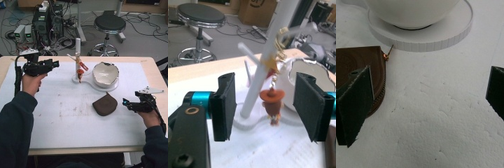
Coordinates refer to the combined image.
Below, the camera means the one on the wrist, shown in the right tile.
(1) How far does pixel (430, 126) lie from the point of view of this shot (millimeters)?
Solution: It's about 143 mm away.
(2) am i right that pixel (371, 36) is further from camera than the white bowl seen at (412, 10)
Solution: Yes
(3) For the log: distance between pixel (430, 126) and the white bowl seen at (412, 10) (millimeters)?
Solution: 122 mm
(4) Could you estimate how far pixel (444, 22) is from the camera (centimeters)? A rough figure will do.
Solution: Its depth is about 22 cm.
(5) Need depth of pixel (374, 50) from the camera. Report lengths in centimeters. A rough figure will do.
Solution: It's about 17 cm away.
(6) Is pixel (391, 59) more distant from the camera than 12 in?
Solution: No
